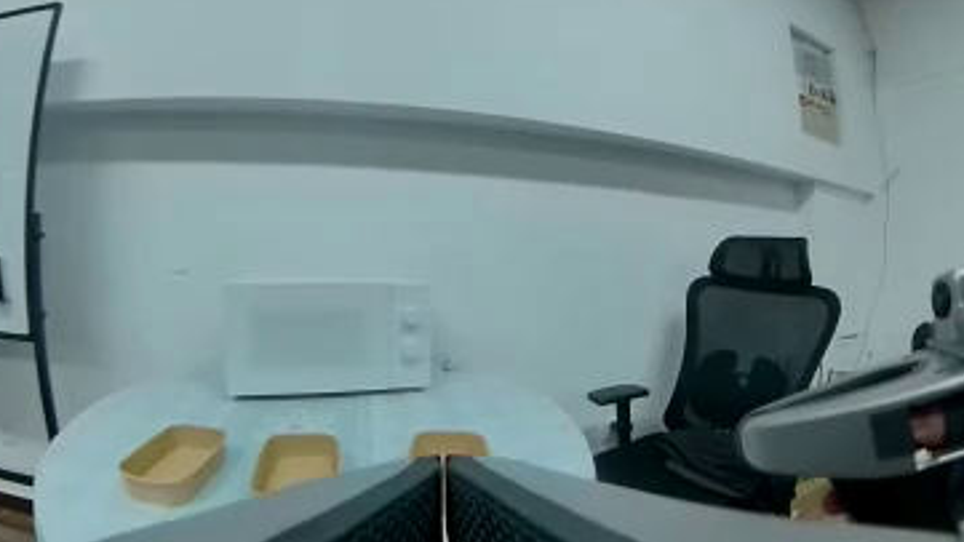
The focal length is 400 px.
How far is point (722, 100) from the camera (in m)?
1.318
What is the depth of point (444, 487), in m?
0.100
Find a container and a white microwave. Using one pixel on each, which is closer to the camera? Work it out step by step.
Container: pixel (177, 460), depth ≈ 52.9 cm
White microwave: pixel (289, 337), depth ≈ 81.3 cm
Depths: 52.9 < 81.3
Answer: container
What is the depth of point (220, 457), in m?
0.538
